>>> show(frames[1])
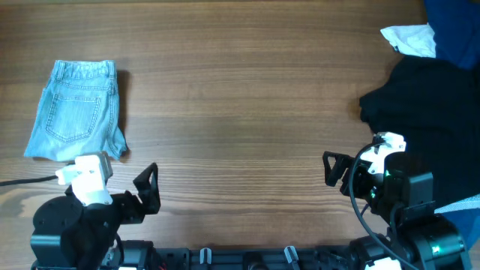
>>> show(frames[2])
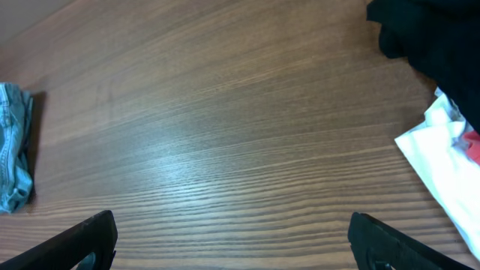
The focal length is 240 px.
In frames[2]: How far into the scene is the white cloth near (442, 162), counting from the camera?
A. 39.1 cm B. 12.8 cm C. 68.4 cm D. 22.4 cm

D

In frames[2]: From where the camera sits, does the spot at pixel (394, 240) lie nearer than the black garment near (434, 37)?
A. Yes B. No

A

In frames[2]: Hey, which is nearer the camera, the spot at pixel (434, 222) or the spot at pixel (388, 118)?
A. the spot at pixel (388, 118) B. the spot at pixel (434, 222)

B

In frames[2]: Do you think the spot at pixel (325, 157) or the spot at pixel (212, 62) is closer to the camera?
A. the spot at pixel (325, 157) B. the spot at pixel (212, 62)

A

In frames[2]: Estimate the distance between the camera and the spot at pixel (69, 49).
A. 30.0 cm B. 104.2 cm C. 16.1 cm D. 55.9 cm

D

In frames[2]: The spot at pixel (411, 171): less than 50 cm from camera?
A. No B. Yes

B

